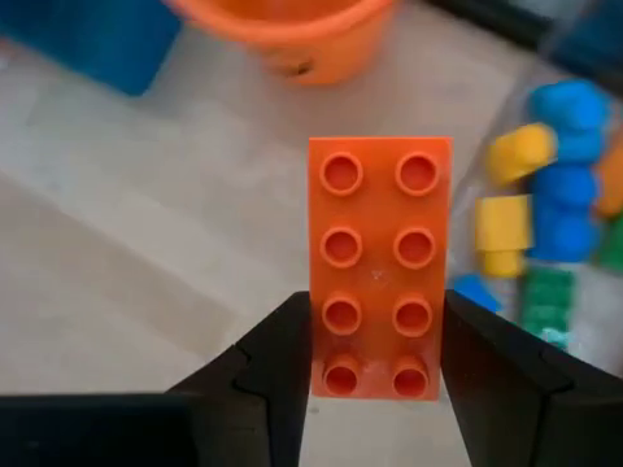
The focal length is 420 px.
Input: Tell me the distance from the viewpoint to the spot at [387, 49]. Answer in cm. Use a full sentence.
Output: The camera is separated from the spot at [387, 49] by 34 cm.
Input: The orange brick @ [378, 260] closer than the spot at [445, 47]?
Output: Yep
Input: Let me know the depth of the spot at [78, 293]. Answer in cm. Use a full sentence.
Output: The spot at [78, 293] is at a depth of 36 cm.
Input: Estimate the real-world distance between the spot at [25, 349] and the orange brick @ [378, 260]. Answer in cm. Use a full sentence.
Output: The segment joining the spot at [25, 349] and the orange brick @ [378, 260] has a length of 38 cm.
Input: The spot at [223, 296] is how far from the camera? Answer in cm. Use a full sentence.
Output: The z-distance from the camera to the spot at [223, 296] is 34 cm.
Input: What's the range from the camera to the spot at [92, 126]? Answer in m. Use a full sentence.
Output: The spot at [92, 126] is at a depth of 0.37 m.
